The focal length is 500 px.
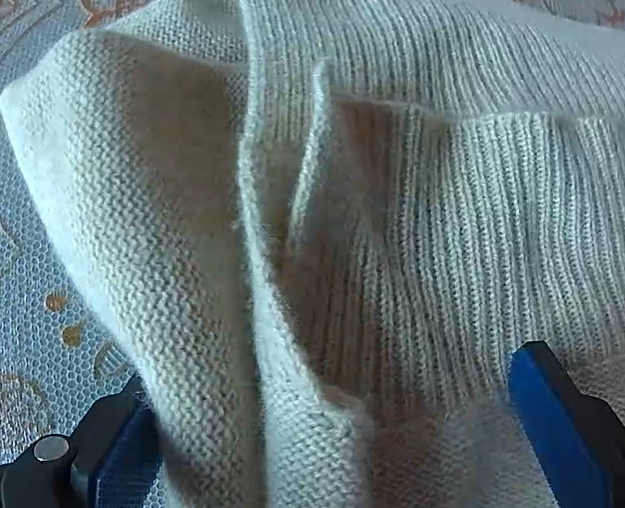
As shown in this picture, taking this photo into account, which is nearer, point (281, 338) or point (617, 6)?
point (281, 338)

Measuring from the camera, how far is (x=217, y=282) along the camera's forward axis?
98 mm

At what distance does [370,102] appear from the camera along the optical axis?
0.123 m

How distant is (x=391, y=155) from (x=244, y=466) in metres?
0.079

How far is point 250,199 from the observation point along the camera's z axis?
108mm

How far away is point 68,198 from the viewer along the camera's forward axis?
0.319 ft

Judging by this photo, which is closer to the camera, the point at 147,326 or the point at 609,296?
the point at 147,326

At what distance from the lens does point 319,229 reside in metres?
0.111

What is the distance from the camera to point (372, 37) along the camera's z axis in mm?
133

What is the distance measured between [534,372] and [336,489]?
4.7 centimetres

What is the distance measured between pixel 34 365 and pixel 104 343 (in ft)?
0.067

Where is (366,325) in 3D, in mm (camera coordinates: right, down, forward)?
(12, 16, 110)

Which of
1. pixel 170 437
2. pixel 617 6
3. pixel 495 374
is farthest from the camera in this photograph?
pixel 617 6

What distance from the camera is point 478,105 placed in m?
0.135

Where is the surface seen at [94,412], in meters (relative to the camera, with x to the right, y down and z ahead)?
(-0.041, 0.030, 0.085)

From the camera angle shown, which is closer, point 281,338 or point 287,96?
point 281,338

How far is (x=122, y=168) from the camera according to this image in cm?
9.5

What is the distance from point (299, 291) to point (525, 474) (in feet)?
0.241

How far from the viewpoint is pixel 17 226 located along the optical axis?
0.120m

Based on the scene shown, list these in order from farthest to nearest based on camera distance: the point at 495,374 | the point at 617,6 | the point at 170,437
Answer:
the point at 617,6 → the point at 495,374 → the point at 170,437

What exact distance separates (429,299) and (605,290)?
52 millimetres

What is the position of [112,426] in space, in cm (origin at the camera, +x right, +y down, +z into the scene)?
(-3.6, 3.1, 8.2)

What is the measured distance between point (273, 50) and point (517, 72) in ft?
0.255
